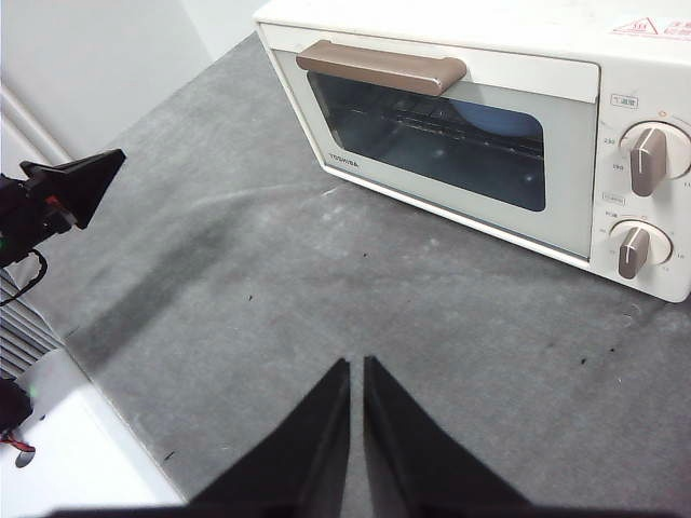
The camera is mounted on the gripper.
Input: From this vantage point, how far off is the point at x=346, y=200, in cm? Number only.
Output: 53.5
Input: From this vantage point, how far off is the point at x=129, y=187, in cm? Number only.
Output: 69.6
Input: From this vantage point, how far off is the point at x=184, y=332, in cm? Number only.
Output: 48.5
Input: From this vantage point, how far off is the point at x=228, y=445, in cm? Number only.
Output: 39.2
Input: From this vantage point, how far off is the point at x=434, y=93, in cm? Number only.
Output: 30.0
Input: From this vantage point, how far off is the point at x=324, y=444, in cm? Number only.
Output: 8.2
